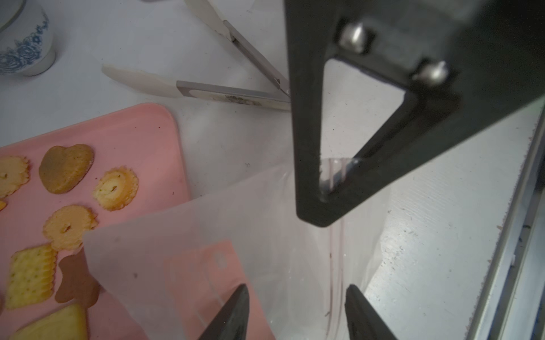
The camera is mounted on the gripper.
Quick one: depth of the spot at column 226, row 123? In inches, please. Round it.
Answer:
Roughly 9 in from the viewpoint.
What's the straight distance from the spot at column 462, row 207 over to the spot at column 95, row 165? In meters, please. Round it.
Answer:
approx 0.38 m
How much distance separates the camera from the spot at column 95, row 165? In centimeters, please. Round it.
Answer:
The camera is 21 cm from the spot at column 95, row 165.
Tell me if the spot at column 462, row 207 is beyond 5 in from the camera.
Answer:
Yes
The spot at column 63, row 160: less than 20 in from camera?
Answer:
Yes
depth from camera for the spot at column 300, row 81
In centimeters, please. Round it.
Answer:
About 5 cm from the camera.
